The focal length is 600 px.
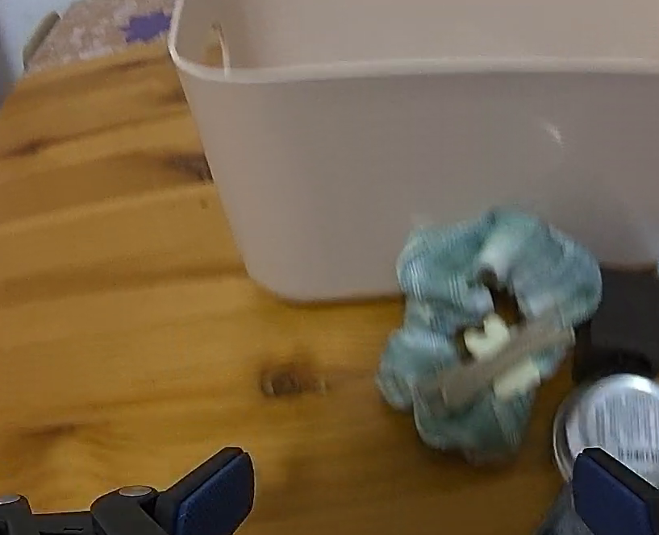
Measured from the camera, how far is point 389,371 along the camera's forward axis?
208mm

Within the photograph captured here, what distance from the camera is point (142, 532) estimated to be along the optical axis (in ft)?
0.274

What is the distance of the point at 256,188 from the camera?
20.4 centimetres

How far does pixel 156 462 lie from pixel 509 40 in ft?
1.054

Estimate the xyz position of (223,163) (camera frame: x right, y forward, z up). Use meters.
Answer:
(-0.037, 0.204, 0.036)

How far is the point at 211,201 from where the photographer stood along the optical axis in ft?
1.054

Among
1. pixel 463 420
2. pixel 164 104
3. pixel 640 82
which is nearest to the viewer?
pixel 640 82

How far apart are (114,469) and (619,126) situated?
0.222 metres

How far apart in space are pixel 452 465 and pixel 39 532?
0.157 meters

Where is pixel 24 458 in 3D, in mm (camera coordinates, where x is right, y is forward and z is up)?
(-132, 223, -77)

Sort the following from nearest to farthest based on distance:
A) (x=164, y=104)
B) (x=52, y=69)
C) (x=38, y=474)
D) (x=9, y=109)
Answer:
(x=38, y=474) → (x=164, y=104) → (x=9, y=109) → (x=52, y=69)

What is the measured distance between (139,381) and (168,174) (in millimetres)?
143

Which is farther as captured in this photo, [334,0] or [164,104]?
[164,104]

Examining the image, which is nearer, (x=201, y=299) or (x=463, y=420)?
(x=463, y=420)

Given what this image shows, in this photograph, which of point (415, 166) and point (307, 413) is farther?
point (307, 413)

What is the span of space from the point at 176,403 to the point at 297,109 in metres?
0.129

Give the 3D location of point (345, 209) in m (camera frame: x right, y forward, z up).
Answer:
(0.005, 0.207, 0.020)

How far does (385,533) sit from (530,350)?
0.081m

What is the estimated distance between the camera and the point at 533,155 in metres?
0.187

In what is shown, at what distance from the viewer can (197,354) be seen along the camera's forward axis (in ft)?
0.826

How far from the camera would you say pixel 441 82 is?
0.165 m

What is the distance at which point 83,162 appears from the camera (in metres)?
0.367

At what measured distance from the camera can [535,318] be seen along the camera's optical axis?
202 mm
